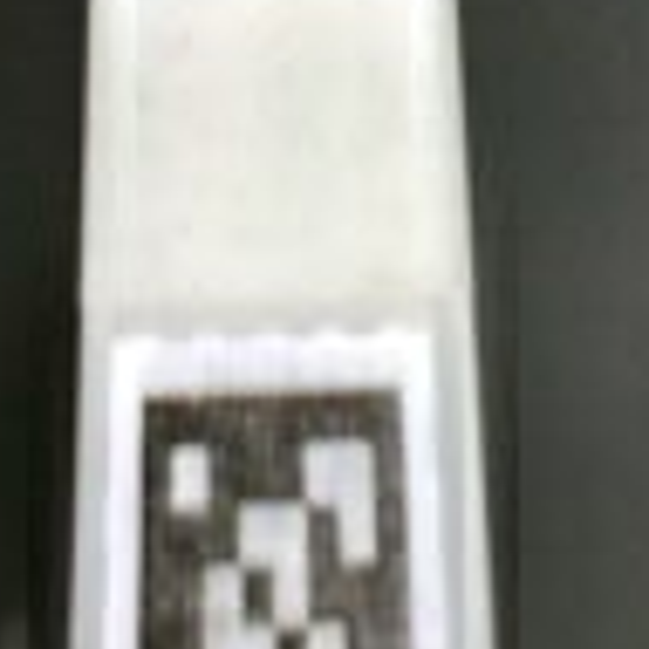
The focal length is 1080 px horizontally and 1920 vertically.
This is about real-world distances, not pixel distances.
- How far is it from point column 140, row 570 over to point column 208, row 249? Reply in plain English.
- That's roughly 0.015 m.
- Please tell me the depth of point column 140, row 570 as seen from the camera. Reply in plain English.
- Roughly 0.079 m from the viewpoint.
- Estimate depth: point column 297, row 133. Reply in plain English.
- Roughly 0.085 m.
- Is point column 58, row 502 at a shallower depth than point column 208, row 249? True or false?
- False
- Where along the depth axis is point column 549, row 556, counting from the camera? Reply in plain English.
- 0.111 m from the camera.
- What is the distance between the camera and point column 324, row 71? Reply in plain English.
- I'd say 0.086 m.
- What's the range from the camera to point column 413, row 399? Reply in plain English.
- 0.082 m, roughly.
